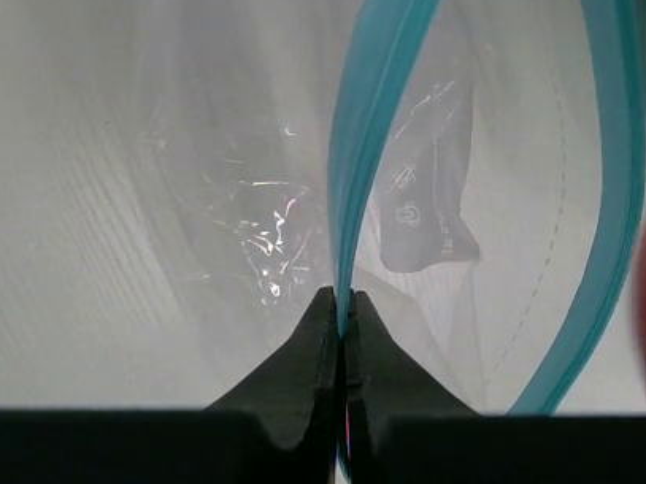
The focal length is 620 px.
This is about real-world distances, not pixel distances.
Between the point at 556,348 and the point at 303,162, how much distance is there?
157 mm

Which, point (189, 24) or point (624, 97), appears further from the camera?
point (624, 97)

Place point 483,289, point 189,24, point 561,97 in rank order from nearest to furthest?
point 189,24 → point 561,97 → point 483,289

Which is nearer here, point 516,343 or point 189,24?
point 189,24

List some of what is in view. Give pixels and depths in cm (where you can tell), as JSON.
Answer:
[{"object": "zip-top bag", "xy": [242, 157], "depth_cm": 25.9}, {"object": "zipper", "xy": [392, 78]}]

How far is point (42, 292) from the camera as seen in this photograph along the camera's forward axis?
26.7 centimetres

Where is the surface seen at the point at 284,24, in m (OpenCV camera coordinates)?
(-0.015, -0.087, 0.246)

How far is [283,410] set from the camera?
0.256 feet

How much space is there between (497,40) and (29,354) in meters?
0.242

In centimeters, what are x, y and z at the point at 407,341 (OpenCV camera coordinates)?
(4.0, 4.7, 29.3)

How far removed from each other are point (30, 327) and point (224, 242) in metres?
0.090

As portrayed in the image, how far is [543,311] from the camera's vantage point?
296 millimetres

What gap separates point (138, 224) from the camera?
263mm

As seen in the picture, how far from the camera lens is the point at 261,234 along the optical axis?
10.61 inches

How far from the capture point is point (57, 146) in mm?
250

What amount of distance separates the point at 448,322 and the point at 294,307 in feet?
0.241

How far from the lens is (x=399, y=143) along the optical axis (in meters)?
0.265

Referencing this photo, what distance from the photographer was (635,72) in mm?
264
